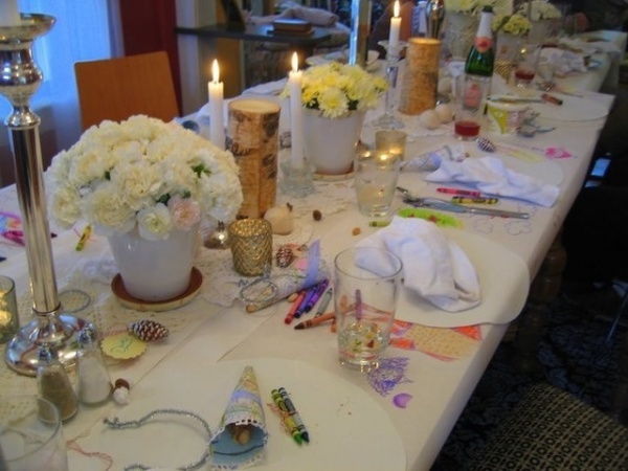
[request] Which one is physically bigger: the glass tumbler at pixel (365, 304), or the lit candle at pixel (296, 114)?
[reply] I think the lit candle.
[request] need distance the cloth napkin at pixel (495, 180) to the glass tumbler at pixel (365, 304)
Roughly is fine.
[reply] About 2 ft.
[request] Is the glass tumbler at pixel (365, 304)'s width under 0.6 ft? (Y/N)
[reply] Y
